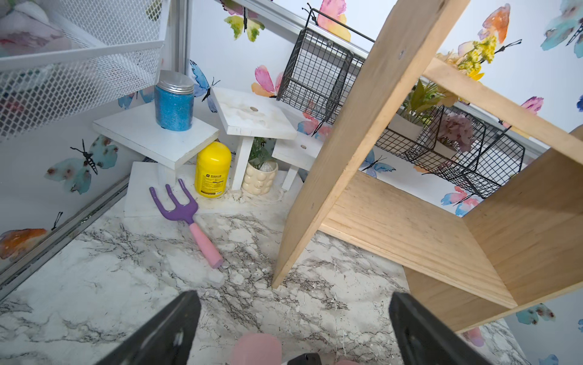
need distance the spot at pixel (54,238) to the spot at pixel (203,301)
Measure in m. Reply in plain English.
The estimated distance from the spot at pixel (203,301) to the spot at pixel (54,238) is 0.279 metres.

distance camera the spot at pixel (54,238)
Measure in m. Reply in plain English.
The spot at pixel (54,238) has a depth from the camera of 0.356 metres.

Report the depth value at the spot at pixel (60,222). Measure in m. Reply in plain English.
From where the picture was taken, the spot at pixel (60,222) is about 0.412 metres away.

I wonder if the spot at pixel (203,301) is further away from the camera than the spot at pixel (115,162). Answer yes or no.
no

